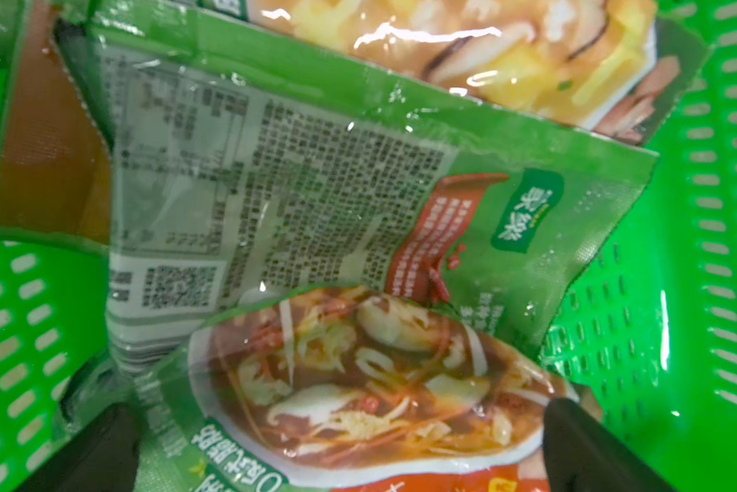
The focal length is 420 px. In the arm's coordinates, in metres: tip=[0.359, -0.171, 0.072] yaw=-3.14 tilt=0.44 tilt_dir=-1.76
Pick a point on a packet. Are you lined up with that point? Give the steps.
Packet: at (342, 442)
Spot straight below the gripper: (340, 417)
Error right in the image ≈ 0.001 m
Error up in the image ≈ -0.006 m
Image right, in the arm's axes = (cos(yaw), sin(yaw)) = (cos(-3.14), sin(-3.14)) = (-1.000, -0.002)
Image up, in the arm's axes = (-sin(yaw), cos(yaw)) = (0.002, -1.000)
Move = error right × image right + error up × image up = 0.001 × (-1.000, -0.002) + (-0.006) × (0.002, -1.000) = (-0.001, 0.006) m
Goal = tip + move = (0.359, -0.171) + (-0.001, 0.006) = (0.358, -0.165) m
Distance to move = √((-0.001)² + 0.006²) = 0.006 m
Lined up (within 0.02 m)? 0.006 < 0.02, so yes
